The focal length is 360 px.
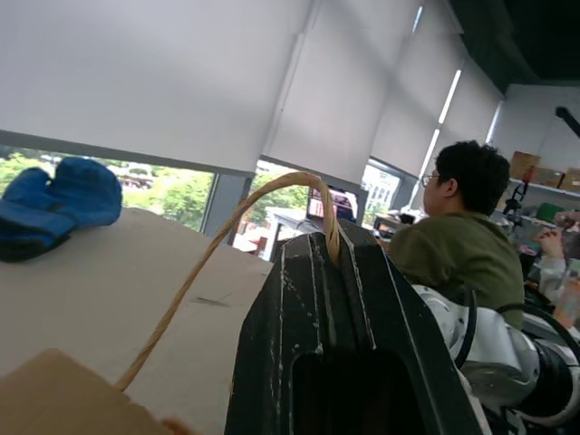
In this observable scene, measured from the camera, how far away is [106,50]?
849mm

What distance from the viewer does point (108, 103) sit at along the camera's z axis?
0.90 meters

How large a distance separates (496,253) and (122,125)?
1.02m

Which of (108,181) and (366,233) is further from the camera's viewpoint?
(108,181)

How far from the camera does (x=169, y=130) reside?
3.635 ft

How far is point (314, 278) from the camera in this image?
70 millimetres

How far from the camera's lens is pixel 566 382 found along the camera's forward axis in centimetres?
28.1

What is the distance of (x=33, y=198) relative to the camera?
1.733ft

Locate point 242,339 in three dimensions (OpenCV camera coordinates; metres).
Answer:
(-0.009, 0.022, 0.065)

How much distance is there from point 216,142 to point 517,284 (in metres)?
1.04

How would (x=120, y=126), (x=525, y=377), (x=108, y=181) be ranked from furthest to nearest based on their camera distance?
(x=120, y=126) → (x=108, y=181) → (x=525, y=377)

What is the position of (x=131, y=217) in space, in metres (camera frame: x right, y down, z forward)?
(-0.335, -0.004, 0.760)

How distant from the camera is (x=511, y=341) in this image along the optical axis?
281mm

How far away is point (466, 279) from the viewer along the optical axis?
87.0 cm

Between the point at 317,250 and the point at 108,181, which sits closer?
the point at 317,250

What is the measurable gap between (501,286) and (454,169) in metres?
0.32

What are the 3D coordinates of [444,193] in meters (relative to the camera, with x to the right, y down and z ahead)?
(0.417, -0.068, 0.960)

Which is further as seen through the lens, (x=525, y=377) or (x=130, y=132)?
(x=130, y=132)

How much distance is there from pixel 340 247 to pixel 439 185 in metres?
0.98

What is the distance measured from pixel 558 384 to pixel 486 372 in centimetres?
6.2

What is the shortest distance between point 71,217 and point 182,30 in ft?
2.43

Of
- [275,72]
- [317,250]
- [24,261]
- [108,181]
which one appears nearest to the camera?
[317,250]

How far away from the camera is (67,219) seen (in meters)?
0.51
